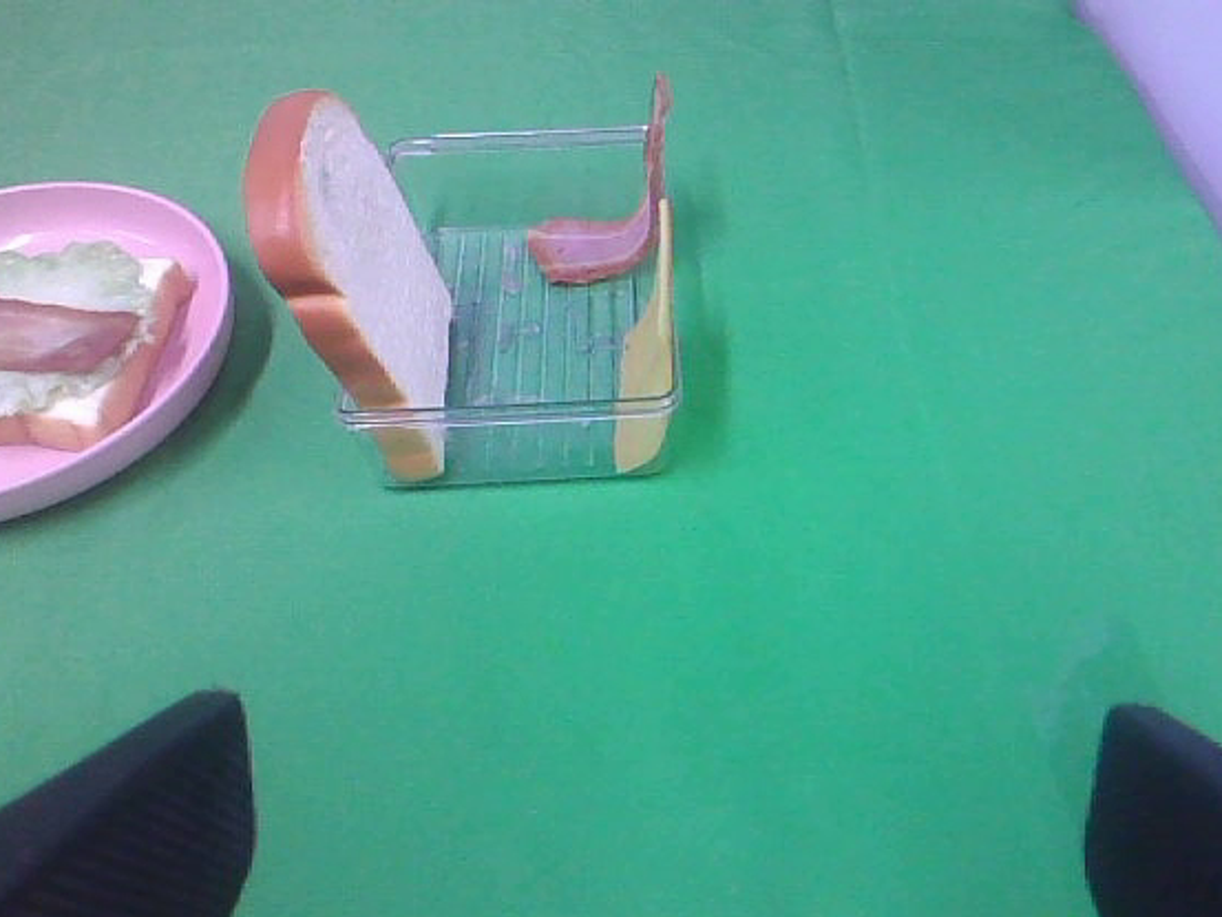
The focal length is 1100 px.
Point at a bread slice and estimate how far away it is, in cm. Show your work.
Position in the image: (332, 230)
Edge pixels: (272, 107), (416, 408)
Size in the image = √((416 - 272)² + (408 - 107)²) = 334 px
Actual size ≈ 11.8 cm
Distance = focal length × actual size / size in the image = 1100 × 11.8 / 334 = 38.9 cm
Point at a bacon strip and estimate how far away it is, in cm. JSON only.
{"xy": [18, 336], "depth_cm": 47.1}
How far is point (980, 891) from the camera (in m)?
0.347
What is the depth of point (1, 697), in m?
0.398
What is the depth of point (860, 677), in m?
0.396
